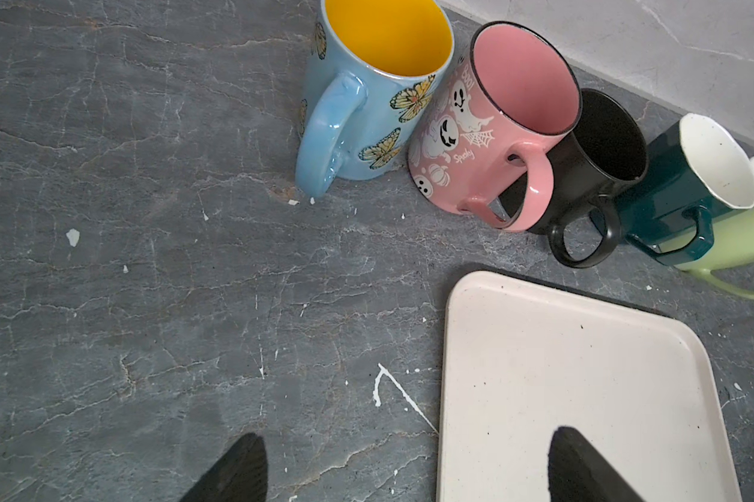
To back off from the pink mug, should the gripper head right or left in the camera's view?
a) left
b) right
a
Is the statement 'the pink mug is to the right of the gripper, as the camera sees it' false or true?
a) false
b) true
b
